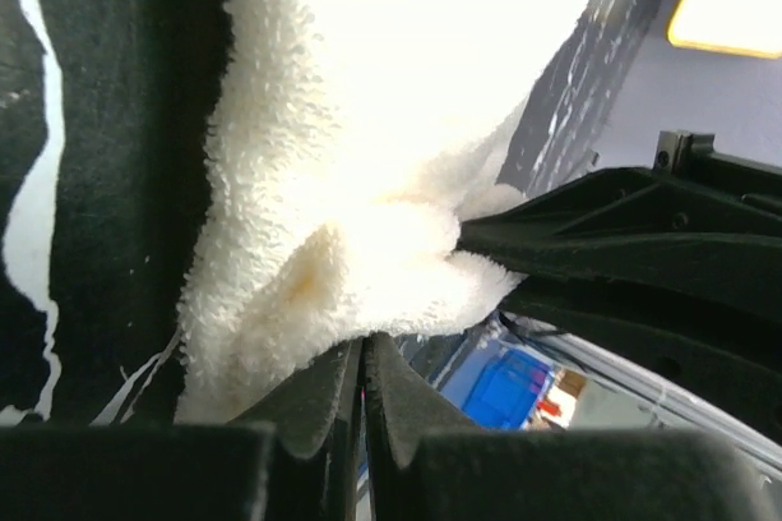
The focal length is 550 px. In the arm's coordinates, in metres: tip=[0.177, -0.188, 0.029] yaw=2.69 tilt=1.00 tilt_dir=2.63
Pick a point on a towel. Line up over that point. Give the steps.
Towel: pixel (402, 37)
Going straight down, the gripper lands at: (316, 298)
Offset right in the picture: about 0.017 m
Offset up in the picture: about 0.075 m
Picture right, in the arm's axes = (cos(yaw), sin(yaw)) = (cos(2.69), sin(2.69)) = (-0.900, 0.436)
Picture up, in the arm's axes = (-sin(yaw), cos(yaw)) = (-0.436, -0.900)
Move = offset right * picture right + offset up * picture up = 0.017 * (-0.900, 0.436) + 0.075 * (-0.436, -0.900) = (-0.048, -0.060) m
Goal = tip + move = (0.177, -0.188) + (-0.048, -0.060) = (0.129, -0.248) m
Distance to move = sqrt((-0.048)^2 + (-0.060)^2) = 0.077 m
Lined up already (within 0.02 m)? 0.077 >= 0.02, so no
